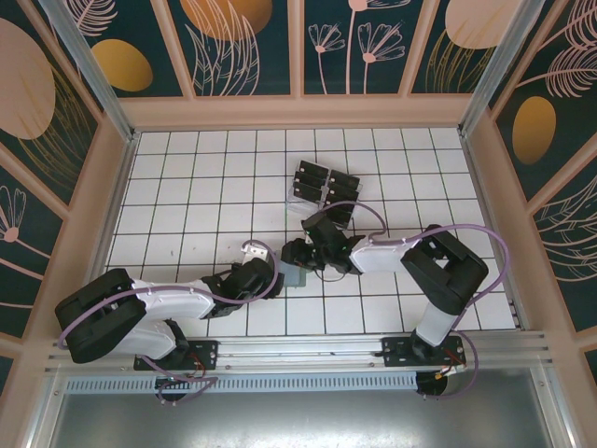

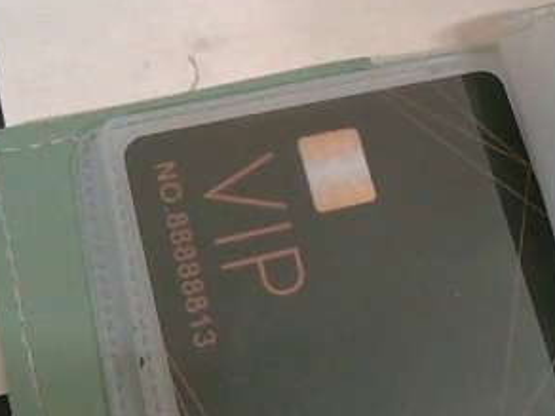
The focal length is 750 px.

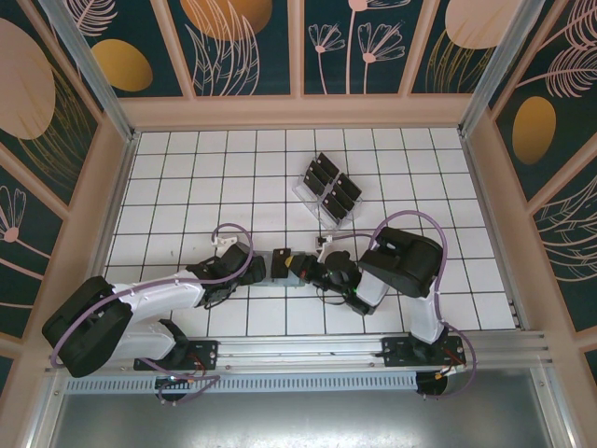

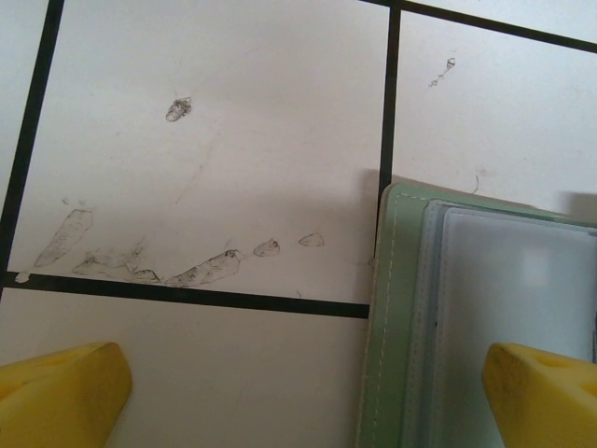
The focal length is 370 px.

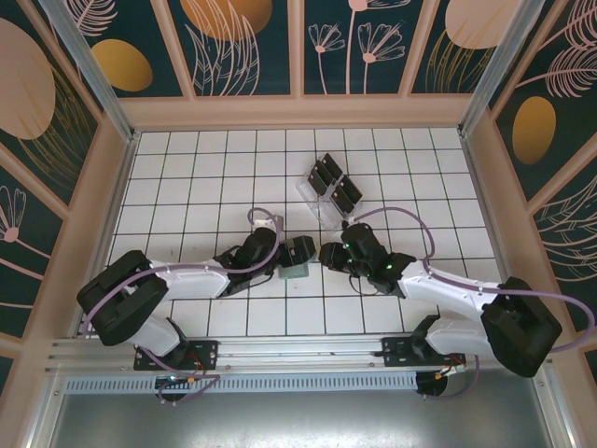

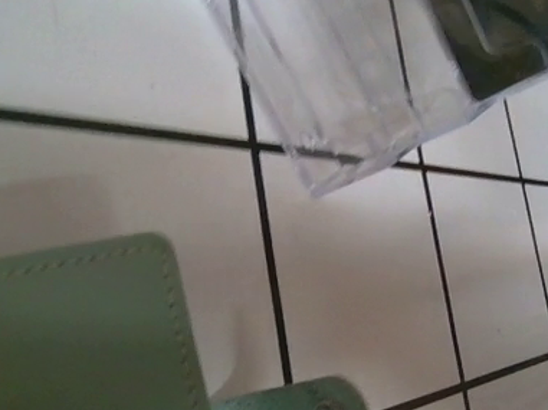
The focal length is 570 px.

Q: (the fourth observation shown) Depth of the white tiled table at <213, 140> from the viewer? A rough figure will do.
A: 105 millimetres.
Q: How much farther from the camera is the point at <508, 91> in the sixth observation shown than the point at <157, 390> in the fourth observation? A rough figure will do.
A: 110 millimetres.
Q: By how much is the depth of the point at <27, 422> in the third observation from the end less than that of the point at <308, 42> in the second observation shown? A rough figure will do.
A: 59 millimetres.
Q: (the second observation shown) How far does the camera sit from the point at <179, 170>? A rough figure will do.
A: 110 millimetres.
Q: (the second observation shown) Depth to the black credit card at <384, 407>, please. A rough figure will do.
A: 97 millimetres.
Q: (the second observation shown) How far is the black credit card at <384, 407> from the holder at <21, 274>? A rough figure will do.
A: 53 millimetres.
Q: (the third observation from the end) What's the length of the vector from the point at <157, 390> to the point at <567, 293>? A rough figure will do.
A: 119 millimetres.
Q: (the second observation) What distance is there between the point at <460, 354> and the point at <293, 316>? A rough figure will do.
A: 23 millimetres.
